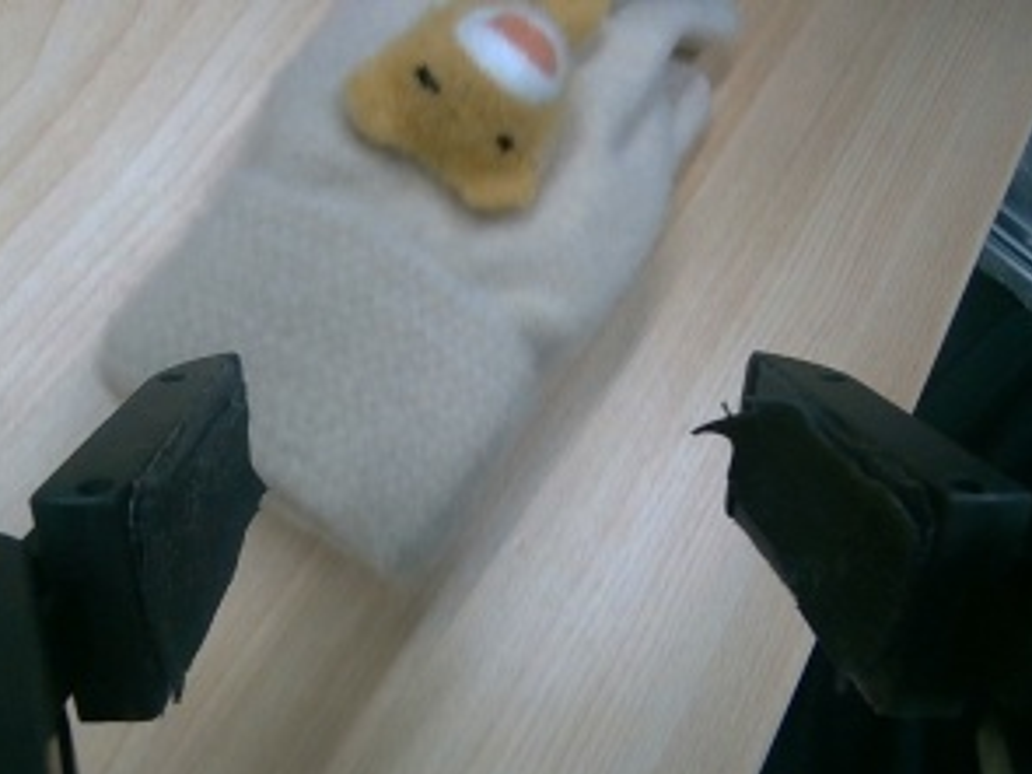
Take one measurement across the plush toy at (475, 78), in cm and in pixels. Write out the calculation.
True span ≈ 3.4 cm
Edge pixels: (389, 44), (558, 111)
Apparent span = √((558 − 389)² + (111 − 44)²) = 182 px
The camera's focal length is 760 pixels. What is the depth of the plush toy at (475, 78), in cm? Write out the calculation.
Distance = focal length × true span / apparent span = 760 × 3.4 / 182 = 14.2 cm
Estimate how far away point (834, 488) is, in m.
0.078
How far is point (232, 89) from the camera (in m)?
0.191
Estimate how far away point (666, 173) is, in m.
0.177
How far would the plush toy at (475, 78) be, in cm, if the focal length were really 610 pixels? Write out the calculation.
Distance = focal length × true span / apparent span = 610 × 3.4 / 182 = 11.4 cm
